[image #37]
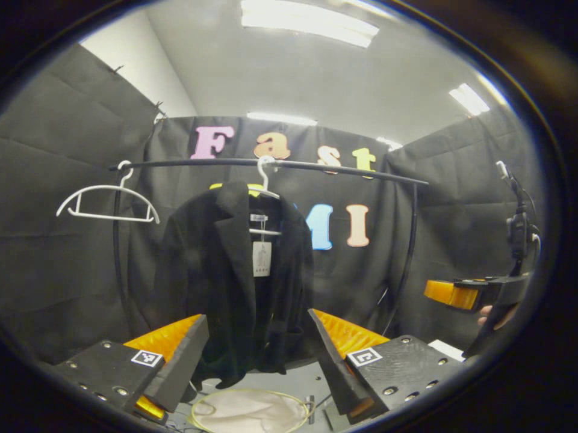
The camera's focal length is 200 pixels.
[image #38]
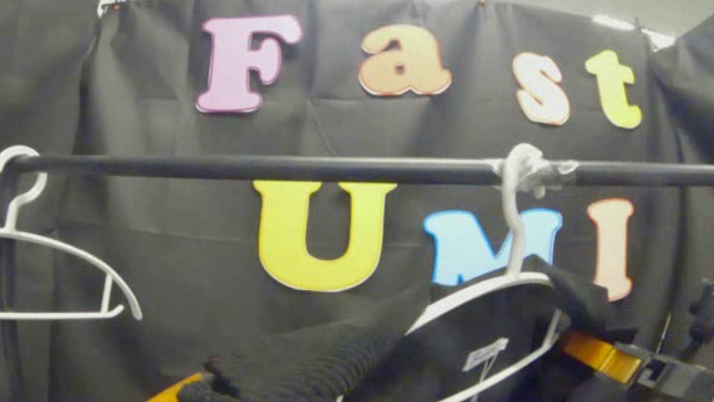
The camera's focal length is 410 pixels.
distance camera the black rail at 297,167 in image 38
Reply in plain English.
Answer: The depth is 26.5 centimeters.
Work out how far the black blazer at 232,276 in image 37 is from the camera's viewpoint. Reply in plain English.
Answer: The black blazer at 232,276 in image 37 sits about 30.7 centimeters away.
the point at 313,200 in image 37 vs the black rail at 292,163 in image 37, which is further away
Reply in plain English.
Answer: That would be the point at 313,200 in image 37.
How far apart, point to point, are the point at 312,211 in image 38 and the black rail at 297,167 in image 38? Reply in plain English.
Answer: My estimate is 65.4 centimeters.
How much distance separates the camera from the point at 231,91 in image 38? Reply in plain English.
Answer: Around 97.5 centimeters.
